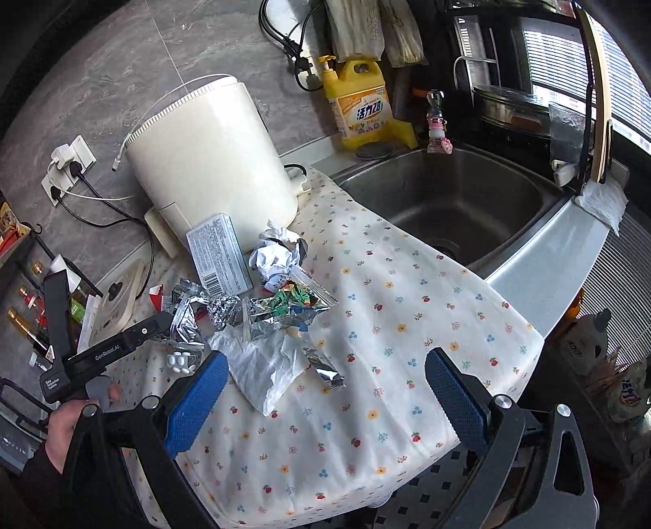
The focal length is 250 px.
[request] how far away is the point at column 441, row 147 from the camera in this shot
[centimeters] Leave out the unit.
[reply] 35
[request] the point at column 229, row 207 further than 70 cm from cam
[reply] no
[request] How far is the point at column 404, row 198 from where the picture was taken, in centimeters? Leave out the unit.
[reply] 53
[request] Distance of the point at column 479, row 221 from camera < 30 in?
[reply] yes
